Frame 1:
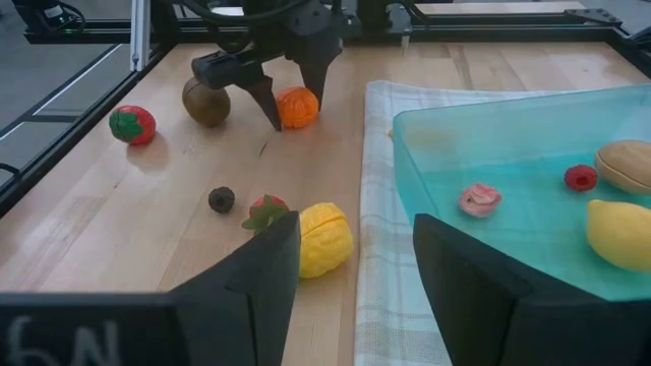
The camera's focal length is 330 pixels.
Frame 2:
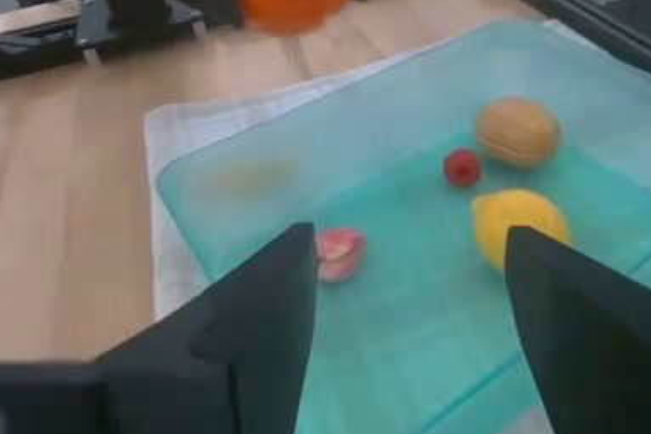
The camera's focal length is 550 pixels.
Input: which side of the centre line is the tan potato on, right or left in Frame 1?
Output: right
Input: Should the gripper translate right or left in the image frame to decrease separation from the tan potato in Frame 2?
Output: right
